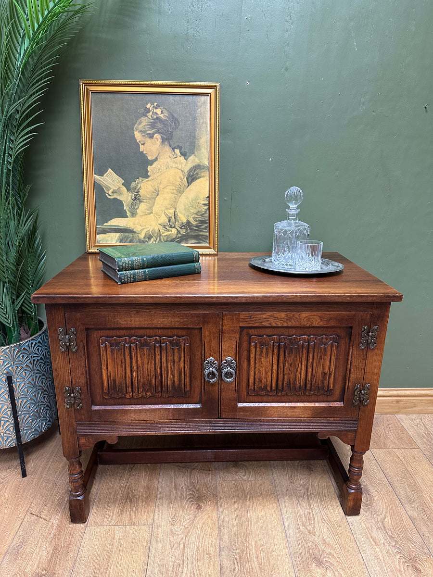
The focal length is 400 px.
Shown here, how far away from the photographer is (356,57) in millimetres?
1726

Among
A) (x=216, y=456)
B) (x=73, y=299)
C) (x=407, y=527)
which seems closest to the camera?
(x=73, y=299)

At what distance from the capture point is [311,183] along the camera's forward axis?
1850 mm

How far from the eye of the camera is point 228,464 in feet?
5.92

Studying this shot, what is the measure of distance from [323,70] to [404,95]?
39 centimetres

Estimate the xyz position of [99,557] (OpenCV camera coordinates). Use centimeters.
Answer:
(-40, 92, 135)

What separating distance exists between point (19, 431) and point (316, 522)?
1271 mm

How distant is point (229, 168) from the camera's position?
181 cm

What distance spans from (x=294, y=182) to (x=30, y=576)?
1.81 m

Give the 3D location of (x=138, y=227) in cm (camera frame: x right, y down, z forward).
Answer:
(-35, -28, 179)

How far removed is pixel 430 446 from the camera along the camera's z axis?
195 centimetres

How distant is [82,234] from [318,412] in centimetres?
130

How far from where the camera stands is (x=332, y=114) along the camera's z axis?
5.83 ft

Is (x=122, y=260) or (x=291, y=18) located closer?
(x=122, y=260)

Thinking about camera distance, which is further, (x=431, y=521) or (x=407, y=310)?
(x=407, y=310)

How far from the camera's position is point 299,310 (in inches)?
52.9

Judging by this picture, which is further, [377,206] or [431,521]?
[377,206]

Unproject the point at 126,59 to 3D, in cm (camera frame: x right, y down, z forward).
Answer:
(-38, -97, 168)

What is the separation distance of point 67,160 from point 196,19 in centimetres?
81

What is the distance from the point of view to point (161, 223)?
180 cm

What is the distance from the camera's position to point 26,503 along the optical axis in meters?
1.57

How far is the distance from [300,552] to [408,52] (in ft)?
6.78

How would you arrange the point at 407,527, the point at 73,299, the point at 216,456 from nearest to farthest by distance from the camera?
1. the point at 73,299
2. the point at 407,527
3. the point at 216,456
